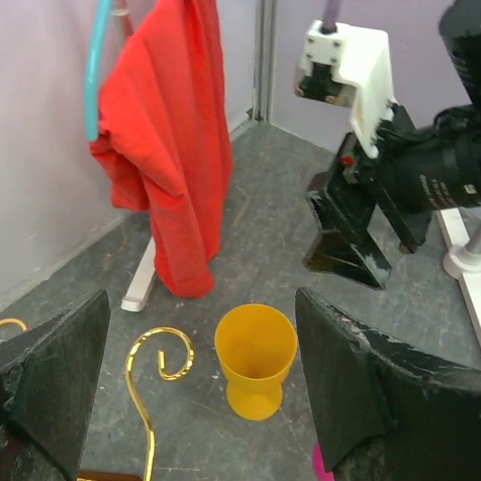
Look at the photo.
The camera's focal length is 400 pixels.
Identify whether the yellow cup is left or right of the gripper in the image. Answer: Right.
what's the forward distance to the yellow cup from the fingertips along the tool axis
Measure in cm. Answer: 12.9 centimeters.
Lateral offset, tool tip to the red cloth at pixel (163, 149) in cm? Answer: Left by 3.9 centimeters.
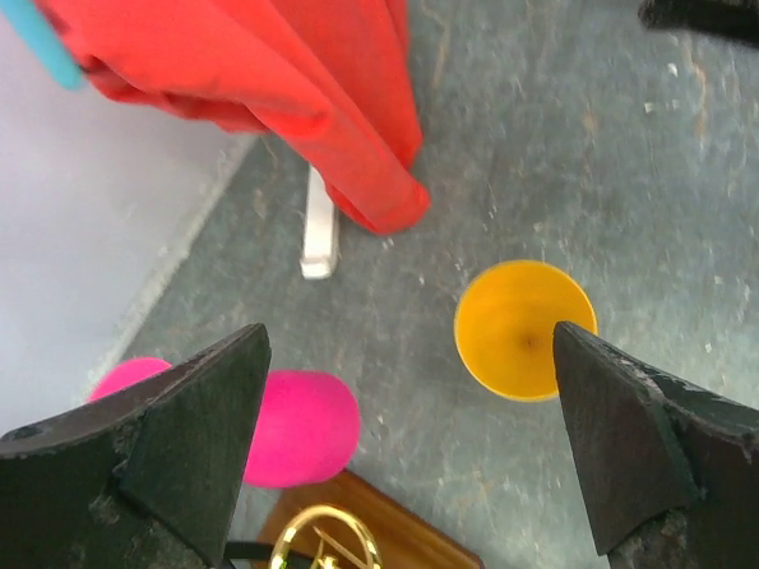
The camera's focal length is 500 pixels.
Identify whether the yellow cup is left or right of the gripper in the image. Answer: Right.
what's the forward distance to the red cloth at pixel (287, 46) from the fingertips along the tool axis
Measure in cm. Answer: 17.6 centimeters.
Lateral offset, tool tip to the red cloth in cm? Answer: Left by 6.5 centimeters.
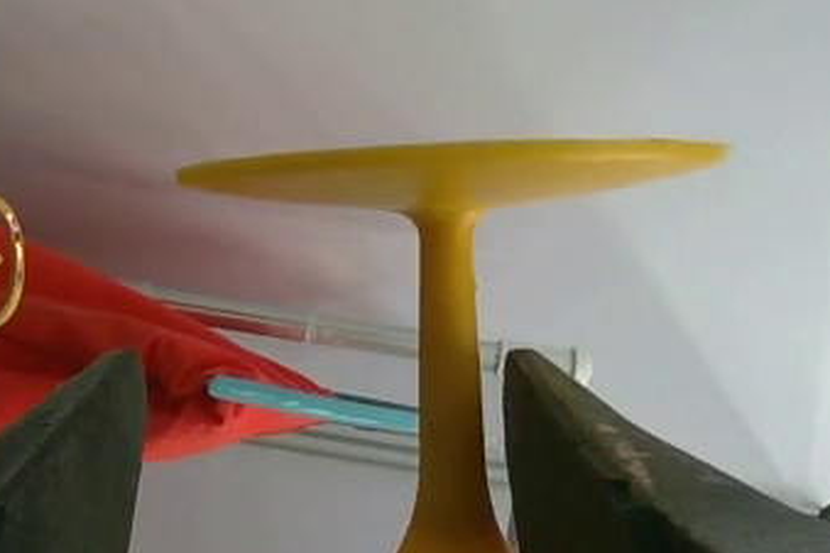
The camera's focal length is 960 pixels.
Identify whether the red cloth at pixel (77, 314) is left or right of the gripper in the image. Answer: Left.
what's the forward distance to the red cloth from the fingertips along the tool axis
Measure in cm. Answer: 21.9 centimeters.
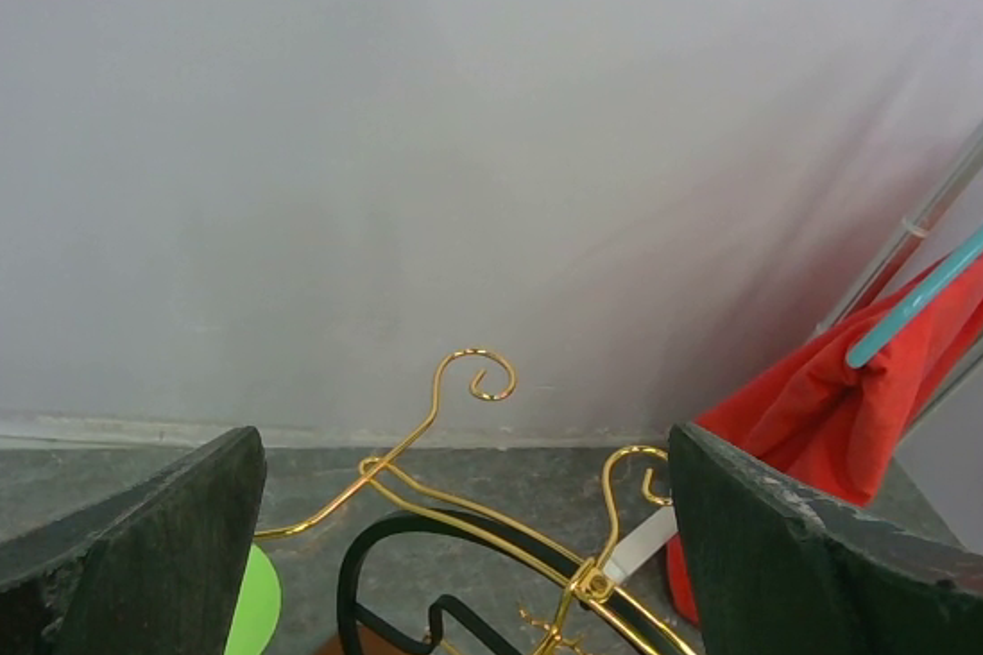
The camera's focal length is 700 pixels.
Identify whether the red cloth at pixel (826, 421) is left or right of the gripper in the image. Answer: Right.
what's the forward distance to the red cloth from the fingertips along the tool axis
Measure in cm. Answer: 20.0 centimeters.
